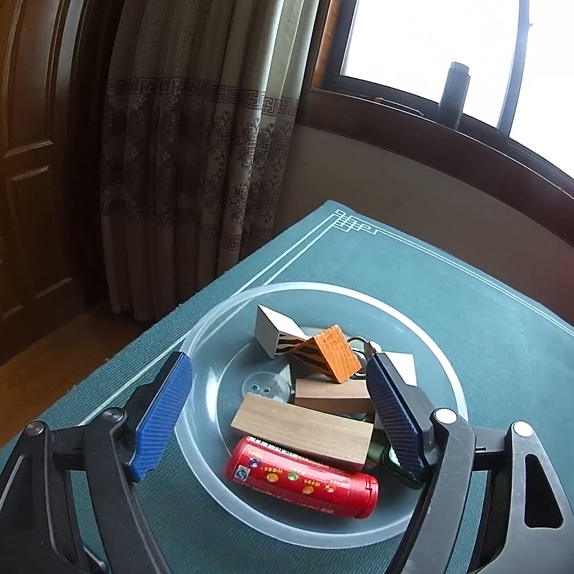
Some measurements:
width (the orange block at 328,353) (m) ... 0.03
the red can depth from viewpoint (m) ... 0.14
front-most of the orange block at 328,353, the long wooden block at 333,439 ... long wooden block
